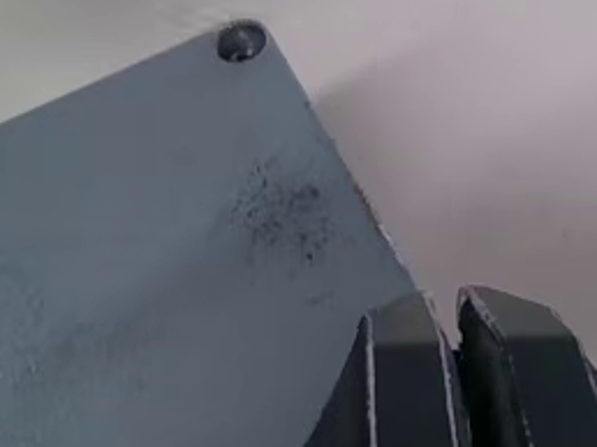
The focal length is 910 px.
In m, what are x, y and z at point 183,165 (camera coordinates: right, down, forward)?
(-0.015, -0.008, 0.123)

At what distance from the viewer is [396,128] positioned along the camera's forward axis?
0.598 feet

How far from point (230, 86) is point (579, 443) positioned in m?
0.079

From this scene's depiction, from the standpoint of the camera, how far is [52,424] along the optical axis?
10.8 centimetres

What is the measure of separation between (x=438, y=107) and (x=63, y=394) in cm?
10.3

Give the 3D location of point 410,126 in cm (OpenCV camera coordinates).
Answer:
(2.3, -1.9, 18.2)

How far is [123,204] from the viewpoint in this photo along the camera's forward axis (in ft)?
0.396

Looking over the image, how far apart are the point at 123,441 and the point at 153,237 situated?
0.087 feet

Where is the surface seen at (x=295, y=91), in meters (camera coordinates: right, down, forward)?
(0.000, -0.018, 0.129)

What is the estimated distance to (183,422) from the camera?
0.104 m

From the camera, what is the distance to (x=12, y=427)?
108mm

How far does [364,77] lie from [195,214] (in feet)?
0.271

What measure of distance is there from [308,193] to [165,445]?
3.7 cm

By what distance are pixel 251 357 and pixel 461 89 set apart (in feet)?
0.321

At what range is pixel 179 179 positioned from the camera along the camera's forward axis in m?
0.122

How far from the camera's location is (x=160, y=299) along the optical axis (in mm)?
112

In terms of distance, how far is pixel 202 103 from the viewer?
0.422ft

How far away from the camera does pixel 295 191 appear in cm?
11.8
